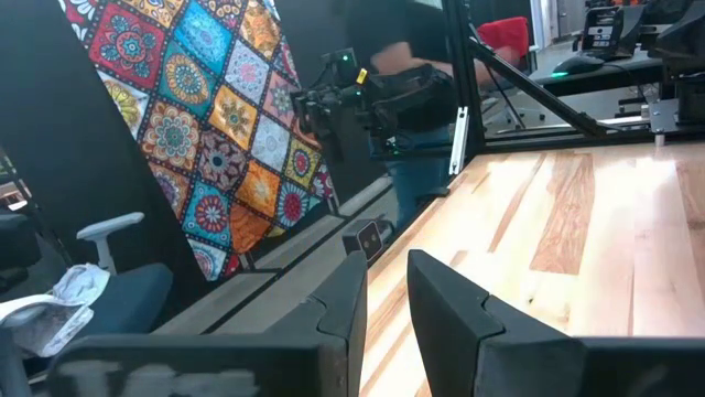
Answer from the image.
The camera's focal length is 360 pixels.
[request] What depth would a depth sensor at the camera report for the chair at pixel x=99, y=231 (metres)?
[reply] The chair at pixel x=99, y=231 sits 1.41m from the camera.
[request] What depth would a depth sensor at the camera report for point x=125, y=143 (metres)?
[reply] Point x=125, y=143 sits 1.70m from the camera.
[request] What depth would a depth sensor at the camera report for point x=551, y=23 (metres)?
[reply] Point x=551, y=23 sits 4.44m from the camera.
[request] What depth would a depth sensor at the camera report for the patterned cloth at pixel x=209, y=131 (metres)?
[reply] The patterned cloth at pixel x=209, y=131 sits 2.12m from the camera.
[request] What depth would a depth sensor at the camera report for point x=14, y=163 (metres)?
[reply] Point x=14, y=163 sits 1.40m from the camera.
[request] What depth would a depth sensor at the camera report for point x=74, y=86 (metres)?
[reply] Point x=74, y=86 sits 1.55m from the camera.
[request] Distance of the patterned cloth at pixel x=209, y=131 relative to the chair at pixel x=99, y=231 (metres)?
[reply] A straight line from the chair at pixel x=99, y=231 to the patterned cloth at pixel x=209, y=131 would be 0.90m long.
